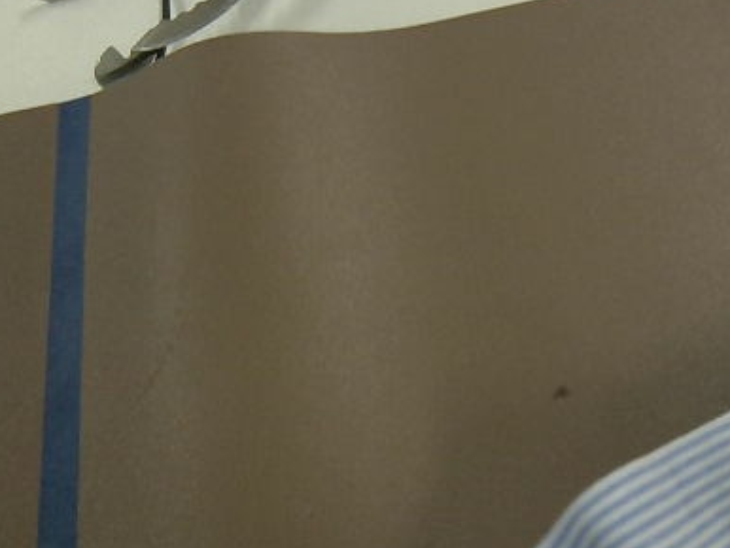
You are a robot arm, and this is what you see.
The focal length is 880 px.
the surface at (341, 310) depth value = 218 mm.
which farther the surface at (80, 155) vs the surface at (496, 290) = The surface at (80, 155).
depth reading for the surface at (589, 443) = 192 mm.
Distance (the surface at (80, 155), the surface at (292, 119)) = 62 mm.
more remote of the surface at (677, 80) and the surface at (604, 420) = The surface at (677, 80).
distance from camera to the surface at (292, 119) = 246 mm.
